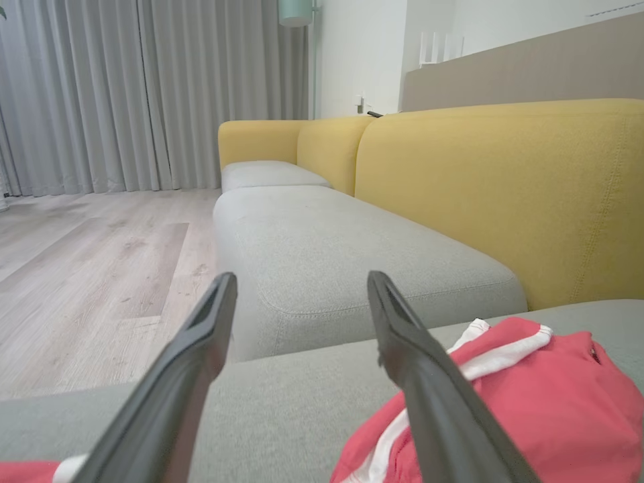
The camera sees the spot at pixel <641, 184> at a depth of 23.0 in.
The estimated distance from the spot at pixel <398, 377> to the spot at pixel <28, 196> is 156.0 in.
The spot at pixel <332, 455> is at a depth of 9.1 in.
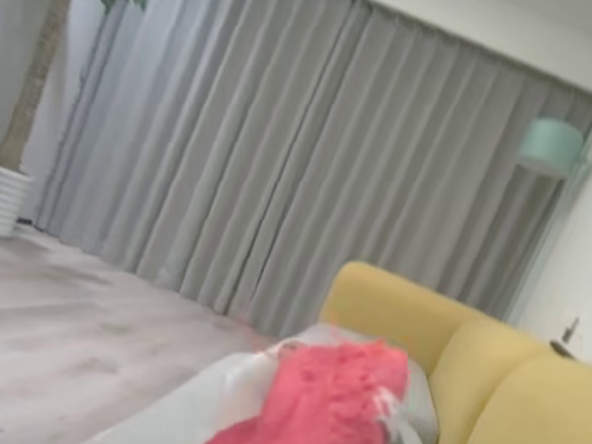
The camera sees the spot at pixel <9, 106> at a depth of 135.2 in.
The estimated distance from the spot at pixel <580, 177> to the spot at pixel <564, 116> is 19.3 in.
The spot at pixel <503, 163> is at a depth of 138.0 in.
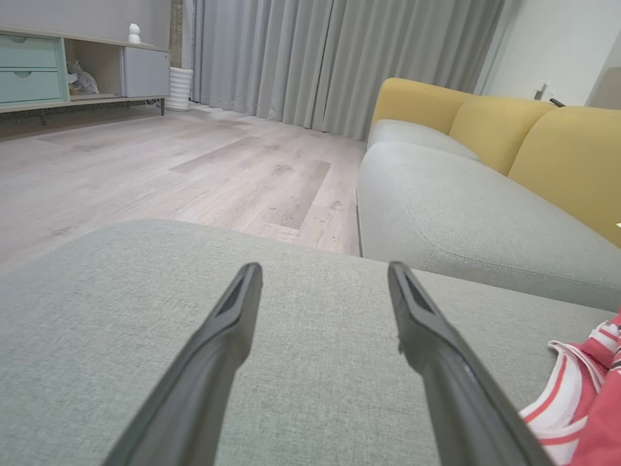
The camera sees the spot at pixel <179, 214> at a depth of 46.2 in.
The estimated distance from the spot at pixel <47, 301> to the spot at pixel <165, 22> is 134.3 in.
The spot at pixel <165, 22> is at a depth of 112.2 in.
